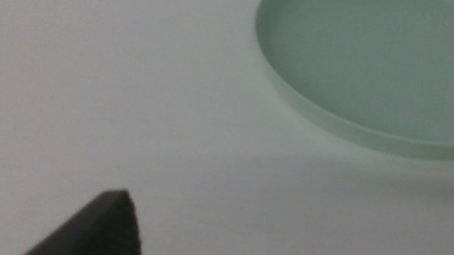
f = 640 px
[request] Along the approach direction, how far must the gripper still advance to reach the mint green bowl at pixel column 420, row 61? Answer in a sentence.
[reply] Only counting the approach direction, the mint green bowl at pixel column 420, row 61 is forward of the fingertip plane by 25 cm.
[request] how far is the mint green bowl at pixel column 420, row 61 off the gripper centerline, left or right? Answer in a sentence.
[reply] The arm's lateral step to align the jaws with the mint green bowl at pixel column 420, row 61 is 6 cm to the right.
